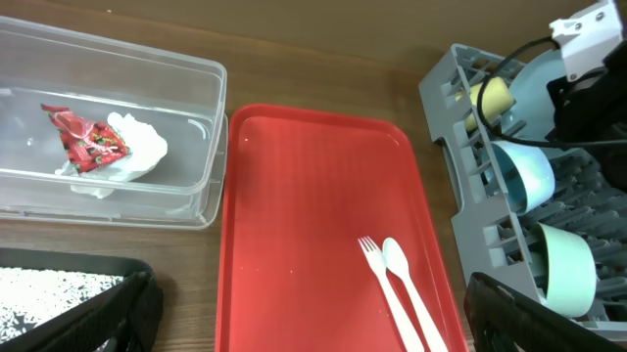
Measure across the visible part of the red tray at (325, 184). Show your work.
Actual size ≈ 29.6 cm
Edge pixels: (223, 228), (433, 228)
Size in the image = 433 - 223 = 210 px
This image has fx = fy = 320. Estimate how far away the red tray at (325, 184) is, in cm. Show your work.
Distance = focal length * actual size / size in the image = 320 * 29.6 / 210 = 45.1 cm
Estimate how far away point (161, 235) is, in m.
0.367
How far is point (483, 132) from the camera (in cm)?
47.5
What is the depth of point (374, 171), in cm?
50.3
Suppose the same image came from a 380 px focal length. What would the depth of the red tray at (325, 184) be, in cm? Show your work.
Distance = focal length * actual size / size in the image = 380 * 29.6 / 210 = 53.6 cm
